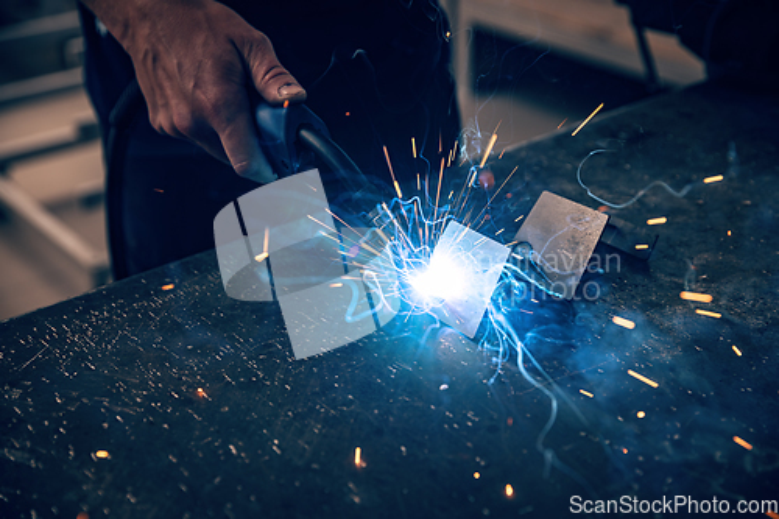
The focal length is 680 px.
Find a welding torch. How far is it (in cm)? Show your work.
Location: (309, 151)
Opposite edges: (254, 111), (379, 200)
Apparent span = √((379 - 254)² + (200 - 111)²) = 153 px
True span ≈ 13.3 cm
Depth = focal length · true span / apparent span = 680 · 13.3 / 153 = 59.1 cm
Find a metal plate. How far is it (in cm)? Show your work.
Location: (560, 240)
Opposite edges: (558, 293), (561, 197)
Apparent span = √((561 - 558)² + (293 - 197)²) = 96 px
True span ≈ 7.8 cm
Depth = focal length · true span / apparent span = 680 · 7.8 / 96 = 55.2 cm
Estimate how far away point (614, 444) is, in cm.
44.9
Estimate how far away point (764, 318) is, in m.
0.540
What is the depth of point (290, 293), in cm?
58.9
